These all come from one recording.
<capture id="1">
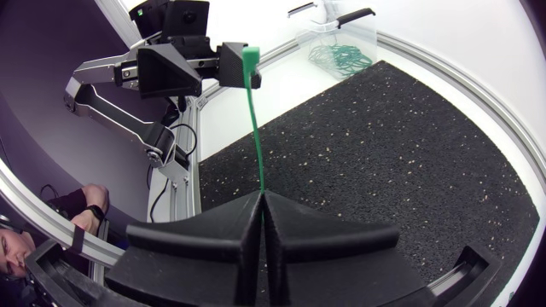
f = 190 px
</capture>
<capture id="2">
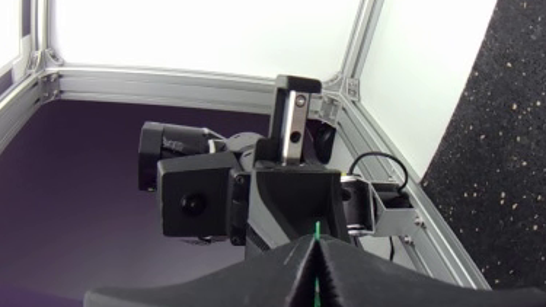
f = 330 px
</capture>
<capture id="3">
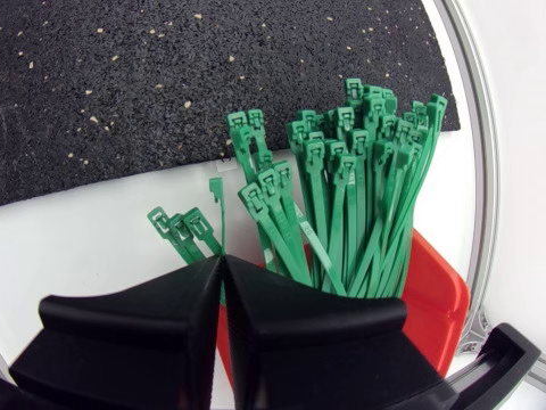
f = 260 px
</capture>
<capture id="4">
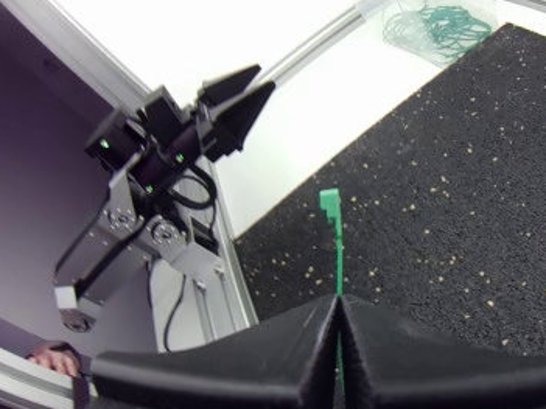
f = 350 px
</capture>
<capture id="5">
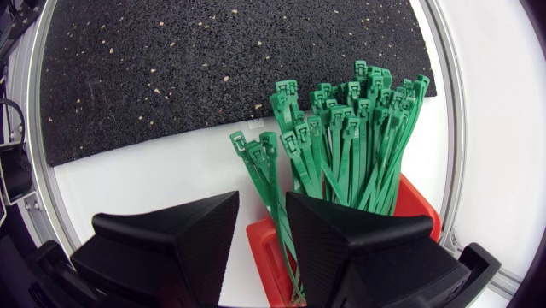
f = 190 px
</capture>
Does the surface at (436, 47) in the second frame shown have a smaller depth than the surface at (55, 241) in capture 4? yes
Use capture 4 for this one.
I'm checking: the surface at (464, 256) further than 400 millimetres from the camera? no
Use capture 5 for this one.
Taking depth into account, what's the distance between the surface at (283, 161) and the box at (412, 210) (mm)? 131
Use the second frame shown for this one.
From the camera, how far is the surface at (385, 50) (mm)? 639
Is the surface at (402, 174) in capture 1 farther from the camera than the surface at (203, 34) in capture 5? yes
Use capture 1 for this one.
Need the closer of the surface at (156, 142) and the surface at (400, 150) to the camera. surface at (400, 150)
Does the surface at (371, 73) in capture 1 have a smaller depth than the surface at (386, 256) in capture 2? yes
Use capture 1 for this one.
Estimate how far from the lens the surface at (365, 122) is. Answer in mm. 348
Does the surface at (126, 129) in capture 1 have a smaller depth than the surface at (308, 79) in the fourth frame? yes
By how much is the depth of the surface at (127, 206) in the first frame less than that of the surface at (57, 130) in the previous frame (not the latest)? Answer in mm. 901
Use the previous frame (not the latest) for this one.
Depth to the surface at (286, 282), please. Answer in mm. 450
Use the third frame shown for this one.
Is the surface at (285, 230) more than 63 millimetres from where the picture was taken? yes
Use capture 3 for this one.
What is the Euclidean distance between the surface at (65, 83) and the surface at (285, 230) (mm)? 171
